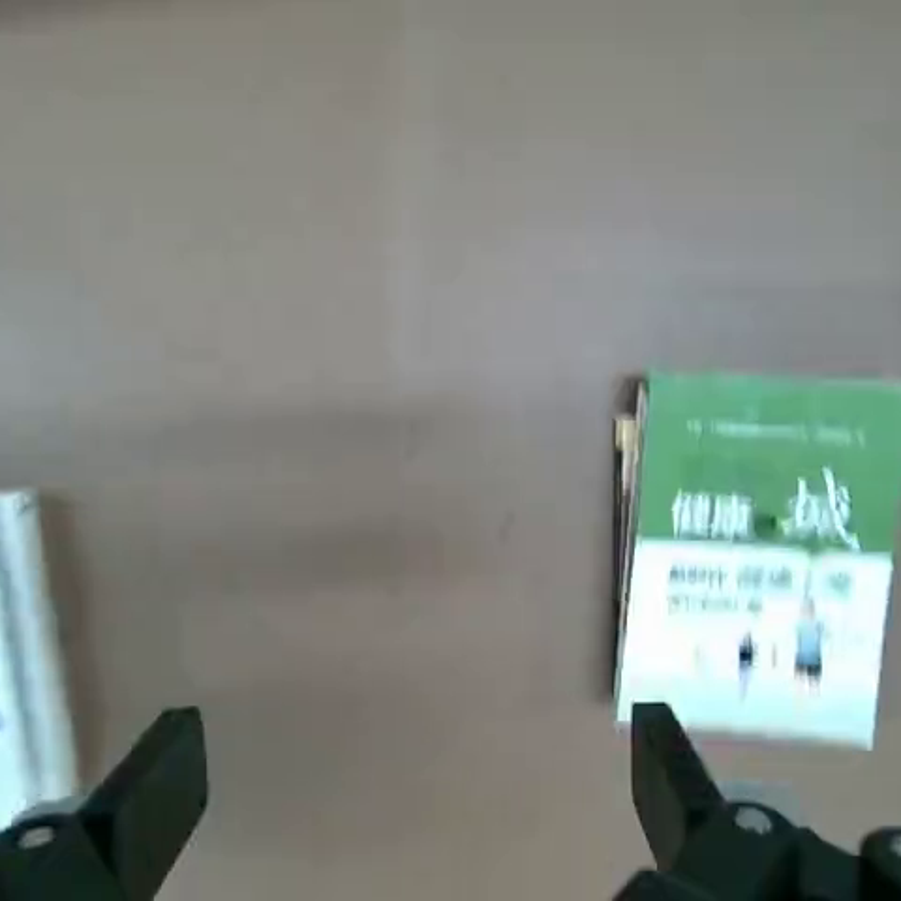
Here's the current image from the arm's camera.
How wide does the book @ (x=759, y=483) measure, in mm? Leave out the unit.
178

What is the distance between the camera and the book @ (x=759, y=483), in mm? Leave out the unit.
471

